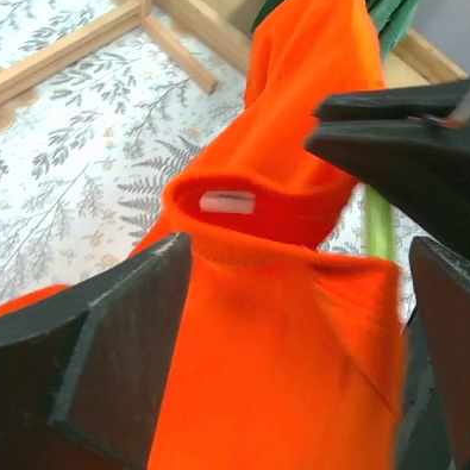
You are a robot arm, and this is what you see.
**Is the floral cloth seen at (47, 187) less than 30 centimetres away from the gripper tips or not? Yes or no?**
no

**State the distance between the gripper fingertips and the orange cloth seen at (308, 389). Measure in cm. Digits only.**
6

